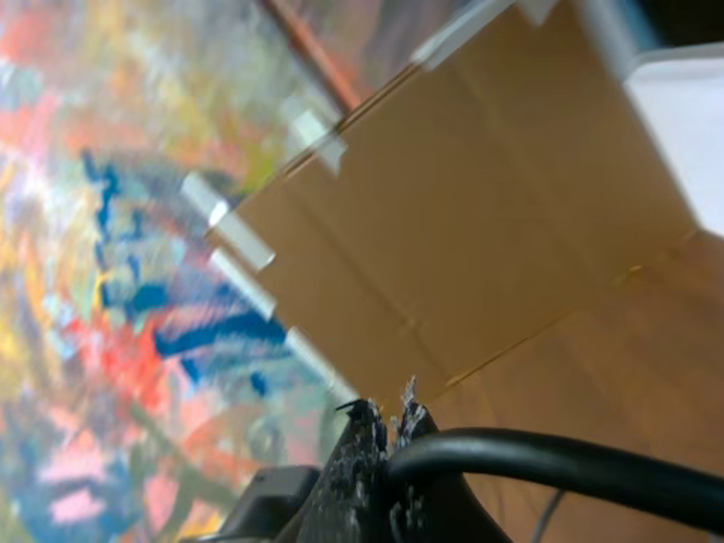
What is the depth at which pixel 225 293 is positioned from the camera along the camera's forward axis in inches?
41.83

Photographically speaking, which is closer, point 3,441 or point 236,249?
point 236,249

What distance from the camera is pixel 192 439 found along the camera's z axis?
1210 millimetres

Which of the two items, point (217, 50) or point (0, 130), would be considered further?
point (0, 130)

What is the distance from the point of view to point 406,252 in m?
1.00

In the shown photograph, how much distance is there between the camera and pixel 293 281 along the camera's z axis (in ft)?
3.41

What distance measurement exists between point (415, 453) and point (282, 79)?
926 millimetres

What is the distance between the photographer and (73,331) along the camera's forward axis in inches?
43.60

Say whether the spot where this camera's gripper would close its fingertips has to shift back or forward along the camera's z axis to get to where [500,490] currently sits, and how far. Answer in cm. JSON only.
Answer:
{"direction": "forward", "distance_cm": 70.4}

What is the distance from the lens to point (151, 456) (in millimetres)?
1231

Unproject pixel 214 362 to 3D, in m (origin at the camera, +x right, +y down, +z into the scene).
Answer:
(-0.333, 0.207, 1.126)

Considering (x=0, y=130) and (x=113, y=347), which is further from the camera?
(x=113, y=347)

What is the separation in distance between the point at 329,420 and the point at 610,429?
640 mm

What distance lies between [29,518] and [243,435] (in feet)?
2.12

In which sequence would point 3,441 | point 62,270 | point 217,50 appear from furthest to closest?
point 3,441, point 62,270, point 217,50

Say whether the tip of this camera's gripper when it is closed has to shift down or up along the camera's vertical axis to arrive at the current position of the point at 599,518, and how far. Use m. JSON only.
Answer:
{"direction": "down", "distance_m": 0.302}

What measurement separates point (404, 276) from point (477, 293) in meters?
0.16

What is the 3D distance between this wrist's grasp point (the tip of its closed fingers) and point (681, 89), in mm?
862

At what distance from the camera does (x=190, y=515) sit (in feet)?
4.26

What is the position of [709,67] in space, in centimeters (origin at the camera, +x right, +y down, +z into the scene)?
(47.7, -28.0, 64.6)

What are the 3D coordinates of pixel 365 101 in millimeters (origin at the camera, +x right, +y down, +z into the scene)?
(8, -317, 911)

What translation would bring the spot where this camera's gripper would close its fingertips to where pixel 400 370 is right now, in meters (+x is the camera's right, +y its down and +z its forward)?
(0.085, 0.189, 1.014)

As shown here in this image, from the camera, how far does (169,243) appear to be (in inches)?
40.35

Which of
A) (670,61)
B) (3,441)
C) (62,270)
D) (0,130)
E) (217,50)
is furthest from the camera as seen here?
(3,441)

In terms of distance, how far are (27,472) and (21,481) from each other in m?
0.04

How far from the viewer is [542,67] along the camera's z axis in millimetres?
871

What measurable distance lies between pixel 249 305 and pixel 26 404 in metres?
0.62
